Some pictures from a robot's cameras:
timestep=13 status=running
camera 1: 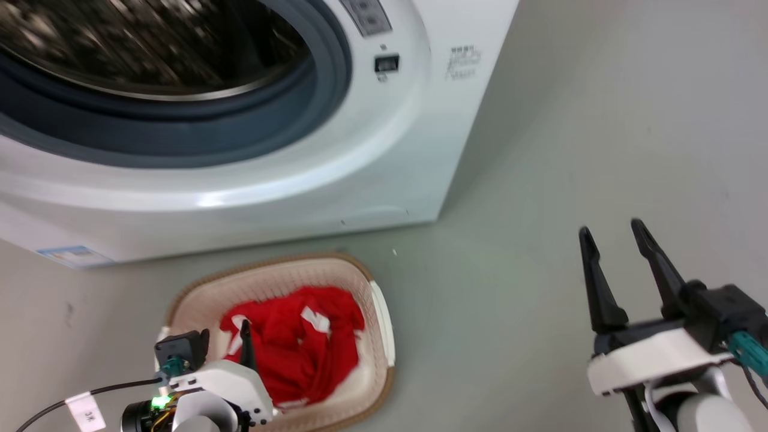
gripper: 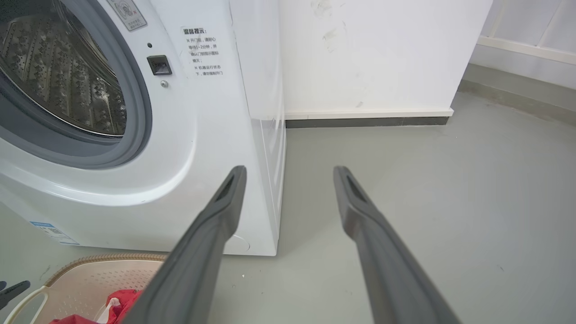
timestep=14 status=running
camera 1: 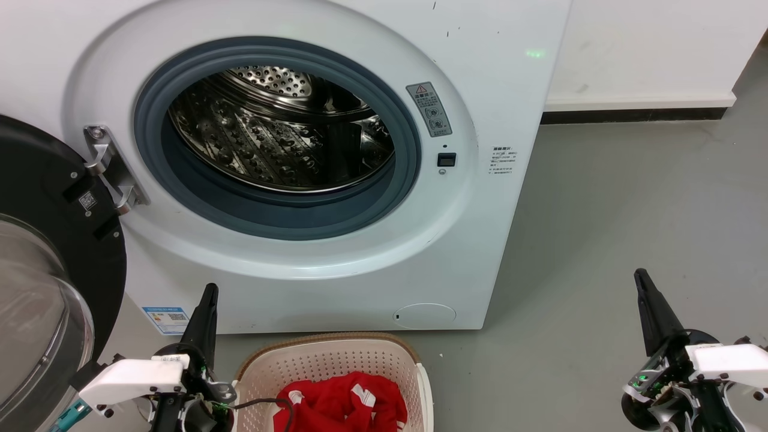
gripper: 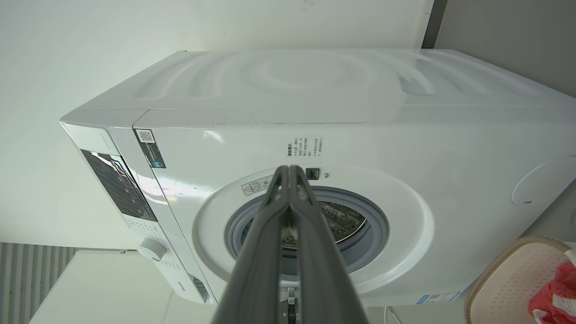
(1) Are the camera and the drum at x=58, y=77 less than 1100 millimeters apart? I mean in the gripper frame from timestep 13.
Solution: Yes
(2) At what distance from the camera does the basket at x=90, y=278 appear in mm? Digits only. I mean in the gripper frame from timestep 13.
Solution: 447
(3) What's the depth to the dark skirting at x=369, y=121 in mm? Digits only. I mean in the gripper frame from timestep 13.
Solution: 940
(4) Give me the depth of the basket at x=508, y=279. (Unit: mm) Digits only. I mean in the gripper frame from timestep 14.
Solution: 391
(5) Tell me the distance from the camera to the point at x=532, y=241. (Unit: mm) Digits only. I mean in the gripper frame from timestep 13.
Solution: 541
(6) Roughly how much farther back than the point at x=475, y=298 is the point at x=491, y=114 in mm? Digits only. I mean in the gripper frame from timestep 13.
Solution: 508
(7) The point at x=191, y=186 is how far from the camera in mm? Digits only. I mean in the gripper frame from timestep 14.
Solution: 347
